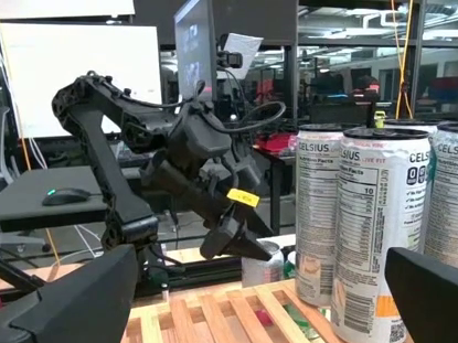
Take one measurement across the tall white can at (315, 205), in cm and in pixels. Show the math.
Actual size ≈ 15.5 cm
Endpoints: (308, 303), (321, 125)
Apparent size = sqrt((321 - 308)^2 + (303 - 125)^2) = 178 px
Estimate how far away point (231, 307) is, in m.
0.33
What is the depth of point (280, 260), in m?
0.55
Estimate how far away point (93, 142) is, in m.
0.60
